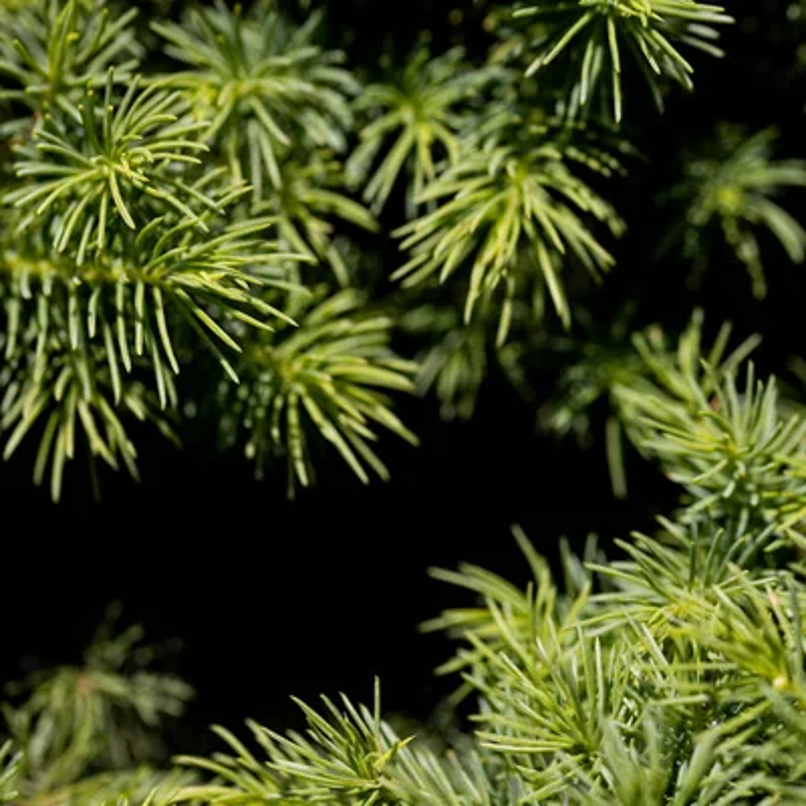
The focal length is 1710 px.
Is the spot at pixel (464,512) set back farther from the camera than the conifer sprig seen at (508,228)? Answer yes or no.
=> Yes.
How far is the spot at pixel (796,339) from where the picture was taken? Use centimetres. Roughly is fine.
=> Roughly 25cm.
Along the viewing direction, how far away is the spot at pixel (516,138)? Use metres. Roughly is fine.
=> Roughly 0.21m.
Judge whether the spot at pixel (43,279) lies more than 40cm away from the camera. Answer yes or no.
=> No.
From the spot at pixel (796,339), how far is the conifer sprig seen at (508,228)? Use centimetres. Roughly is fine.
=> Roughly 6cm.
